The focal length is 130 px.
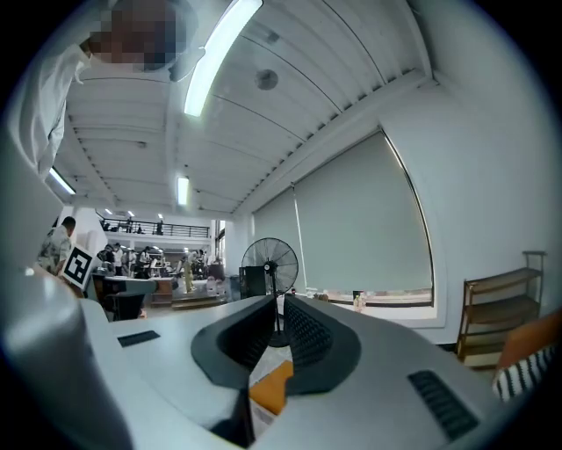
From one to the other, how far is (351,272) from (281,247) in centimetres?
96.8

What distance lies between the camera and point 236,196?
11.221 ft

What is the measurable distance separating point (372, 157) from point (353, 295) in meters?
1.790

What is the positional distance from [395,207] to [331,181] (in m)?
0.984

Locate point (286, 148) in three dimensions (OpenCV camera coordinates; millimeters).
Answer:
(90, -1334, 2070)

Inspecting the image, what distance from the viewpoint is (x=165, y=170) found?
194.5cm

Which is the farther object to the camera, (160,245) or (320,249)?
(160,245)

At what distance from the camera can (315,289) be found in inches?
76.13

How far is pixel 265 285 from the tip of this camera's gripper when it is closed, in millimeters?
2615

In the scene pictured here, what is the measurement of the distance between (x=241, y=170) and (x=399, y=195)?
2580mm

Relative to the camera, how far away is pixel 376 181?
53.92 inches

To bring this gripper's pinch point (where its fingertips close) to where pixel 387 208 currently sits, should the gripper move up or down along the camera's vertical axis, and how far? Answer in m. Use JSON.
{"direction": "up", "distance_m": 0.262}

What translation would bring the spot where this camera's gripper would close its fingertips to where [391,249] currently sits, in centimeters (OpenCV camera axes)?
(120.6, 18.7, 109.2)

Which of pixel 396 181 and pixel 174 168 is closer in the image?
pixel 396 181

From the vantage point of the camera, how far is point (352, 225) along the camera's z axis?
1.594 m

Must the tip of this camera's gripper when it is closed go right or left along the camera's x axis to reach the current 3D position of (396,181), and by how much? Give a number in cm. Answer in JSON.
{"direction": "right", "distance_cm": 130.8}

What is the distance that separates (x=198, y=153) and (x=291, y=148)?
62.45 inches

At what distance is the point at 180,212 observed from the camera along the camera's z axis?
331.9cm

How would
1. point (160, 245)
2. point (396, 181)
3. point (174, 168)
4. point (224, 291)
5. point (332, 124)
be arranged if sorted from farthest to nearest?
point (160, 245)
point (224, 291)
point (174, 168)
point (332, 124)
point (396, 181)

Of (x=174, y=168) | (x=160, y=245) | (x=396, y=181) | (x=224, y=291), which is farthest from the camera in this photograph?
(x=160, y=245)

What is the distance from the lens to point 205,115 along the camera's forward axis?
4.128 feet

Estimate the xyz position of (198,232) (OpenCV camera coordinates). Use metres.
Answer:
(-3.924, 0.250, 5.722)

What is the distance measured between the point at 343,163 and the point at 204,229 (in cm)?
628.2

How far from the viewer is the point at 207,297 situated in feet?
10.062

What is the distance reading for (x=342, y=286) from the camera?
1.601 meters

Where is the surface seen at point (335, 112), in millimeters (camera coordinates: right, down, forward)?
(754, -1584, 1426)

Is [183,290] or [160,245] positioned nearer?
[183,290]
